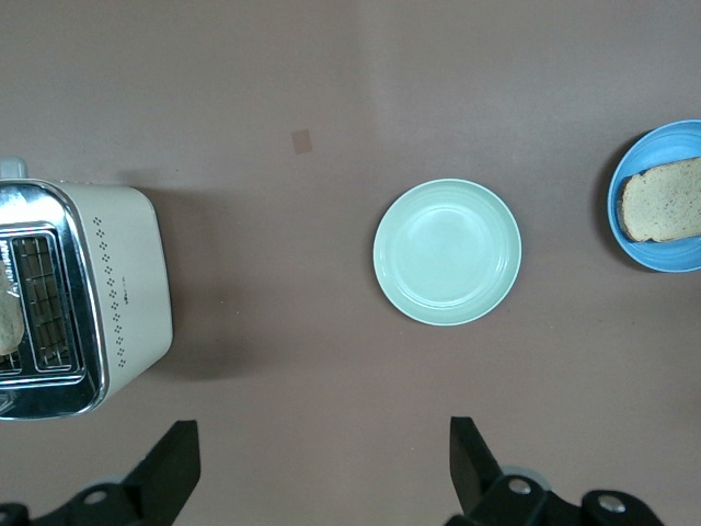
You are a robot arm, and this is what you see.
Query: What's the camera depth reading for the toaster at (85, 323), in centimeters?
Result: 42.7 cm
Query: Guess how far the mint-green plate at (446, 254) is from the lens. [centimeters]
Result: 58.5 cm
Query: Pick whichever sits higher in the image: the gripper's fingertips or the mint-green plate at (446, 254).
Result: the mint-green plate at (446, 254)
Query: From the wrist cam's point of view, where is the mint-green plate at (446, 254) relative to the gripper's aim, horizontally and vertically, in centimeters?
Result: 13.6 cm right and 4.3 cm up
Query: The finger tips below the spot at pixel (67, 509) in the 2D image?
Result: no
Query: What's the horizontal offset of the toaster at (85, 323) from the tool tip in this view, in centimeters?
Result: 26.2 cm left
